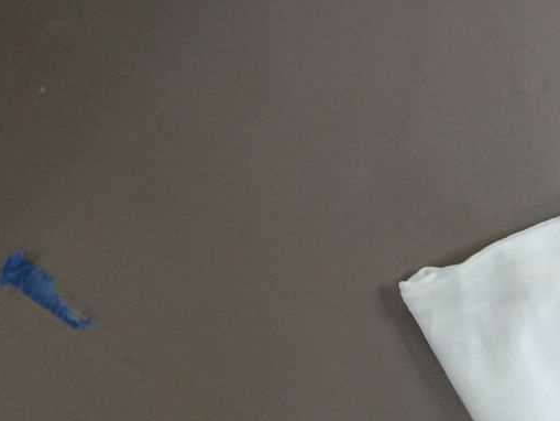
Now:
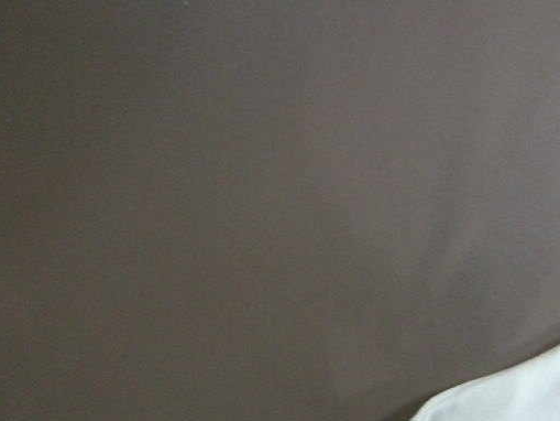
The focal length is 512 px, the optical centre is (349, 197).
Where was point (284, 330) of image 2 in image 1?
[413, 165]
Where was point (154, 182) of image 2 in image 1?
[305, 41]
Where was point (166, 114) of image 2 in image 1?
out of view
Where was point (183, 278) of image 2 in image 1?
[331, 121]
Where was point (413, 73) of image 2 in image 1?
out of view
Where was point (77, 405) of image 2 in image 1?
[252, 220]
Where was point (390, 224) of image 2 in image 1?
[499, 80]
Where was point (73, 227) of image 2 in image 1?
[241, 78]
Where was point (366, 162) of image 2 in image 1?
[480, 27]
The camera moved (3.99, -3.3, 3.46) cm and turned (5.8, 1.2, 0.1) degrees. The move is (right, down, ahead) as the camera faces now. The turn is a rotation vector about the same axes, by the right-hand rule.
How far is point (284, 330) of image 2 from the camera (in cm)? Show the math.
In image 1: (413, 165)
Lens distortion: small
Corrected for the turn = (413, 165) rotated by (-5.8, -1.2, -0.1) degrees = (402, 217)
Parallax in x = 402 − 284 = 118 px
Pixels from centre = 402 − 349 = 53 px
Depth = (focal length × move right − pixels from centre × move ahead) ÷ parallax = (512 × 3.99 − 53 × 3.46) ÷ 118 = (2042.88 − 183.38) ÷ 118 = 1859.5 ÷ 118 = 15.8 cm
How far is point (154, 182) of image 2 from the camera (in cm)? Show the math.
In image 1: (305, 41)
Lens distortion: small
Corrected for the turn = (305, 41) rotated by (-5.8, -1.2, -0.1) degrees = (295, 96)
Parallax in x = 295 − 154 = 141 px
Pixels from centre = 295 − 349 = -54 px
Depth = (focal length × move right − pixels from centre × move ahead) ÷ parallax = (512 × 3.99 − (-54) × 3.46) ÷ 141 = (2042.88 − (-186.84)) ÷ 141 = 2229.72 ÷ 141 = 15.8 cm
